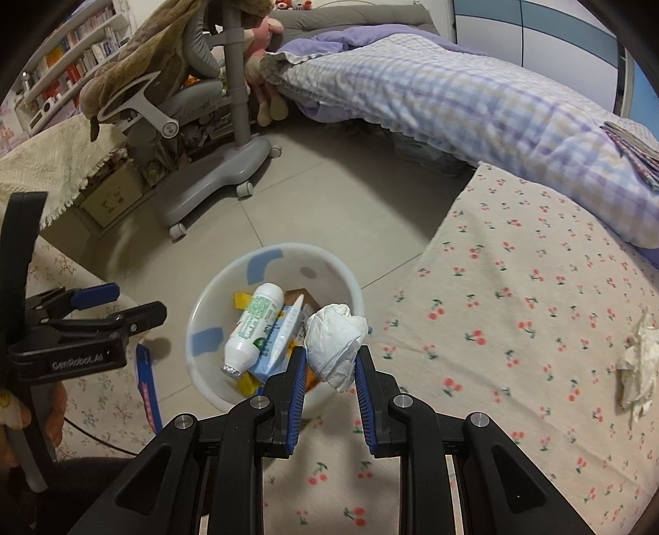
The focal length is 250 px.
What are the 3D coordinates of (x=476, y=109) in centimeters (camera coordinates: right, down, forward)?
(27.8, -34.6, 33.5)

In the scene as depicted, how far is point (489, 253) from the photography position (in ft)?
0.685

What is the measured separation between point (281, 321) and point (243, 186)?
762 mm

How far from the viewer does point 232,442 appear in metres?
0.057

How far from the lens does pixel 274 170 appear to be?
3.185 ft

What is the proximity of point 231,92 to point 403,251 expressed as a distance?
90.4cm

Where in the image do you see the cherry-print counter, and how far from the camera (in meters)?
[514, 288], 0.182 meters

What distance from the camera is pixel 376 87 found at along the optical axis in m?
0.524

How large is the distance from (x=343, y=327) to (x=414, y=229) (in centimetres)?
61.0

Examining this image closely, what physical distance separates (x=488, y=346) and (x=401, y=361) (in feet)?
0.230

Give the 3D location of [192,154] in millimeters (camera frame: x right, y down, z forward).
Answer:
(-841, -820, 1215)

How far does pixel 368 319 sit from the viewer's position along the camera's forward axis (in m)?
0.546

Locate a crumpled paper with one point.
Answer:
[637,366]

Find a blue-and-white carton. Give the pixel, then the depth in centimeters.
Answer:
[280, 341], 27.2 centimeters

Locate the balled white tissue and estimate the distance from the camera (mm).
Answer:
(335, 343), 120 mm

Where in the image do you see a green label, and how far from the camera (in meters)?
[253,329], 0.257 meters

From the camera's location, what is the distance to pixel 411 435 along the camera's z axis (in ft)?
0.199

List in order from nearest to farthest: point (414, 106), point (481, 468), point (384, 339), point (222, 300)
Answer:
point (481, 468) < point (384, 339) < point (222, 300) < point (414, 106)

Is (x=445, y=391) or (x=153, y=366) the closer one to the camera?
(x=445, y=391)

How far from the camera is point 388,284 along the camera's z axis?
1.905ft

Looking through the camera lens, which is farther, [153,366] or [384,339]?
[153,366]

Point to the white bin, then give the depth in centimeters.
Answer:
(214, 296), 26.9 centimeters

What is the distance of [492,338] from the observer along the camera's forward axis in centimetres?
16.6
